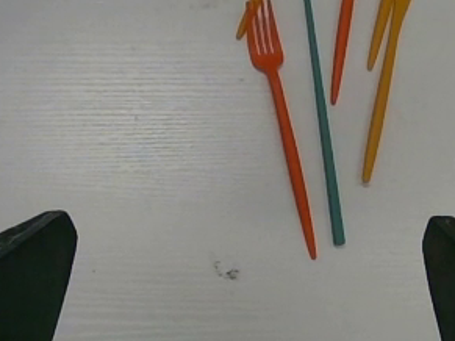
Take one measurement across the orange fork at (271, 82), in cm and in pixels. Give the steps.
True size ~ 15.6 cm
Endpoints: (256, 4), (300, 223)
Size in the image = sqrt((300 - 256)**2 + (223 - 4)**2) = 223 px
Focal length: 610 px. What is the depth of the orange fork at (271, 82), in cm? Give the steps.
Distance = focal length * true size / size in the image = 610 * 15.6 / 223 = 42.7 cm
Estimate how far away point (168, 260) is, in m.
0.381
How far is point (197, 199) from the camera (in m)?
0.392
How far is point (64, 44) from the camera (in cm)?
40.6
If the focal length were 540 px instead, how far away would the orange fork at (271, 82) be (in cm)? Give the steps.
Distance = focal length * true size / size in the image = 540 * 15.6 / 223 = 37.8 cm
